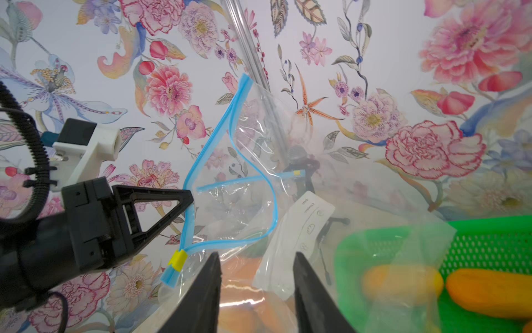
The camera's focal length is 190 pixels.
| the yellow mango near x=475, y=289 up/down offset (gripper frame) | 18.1 cm down |
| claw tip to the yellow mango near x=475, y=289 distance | 36.4 cm |
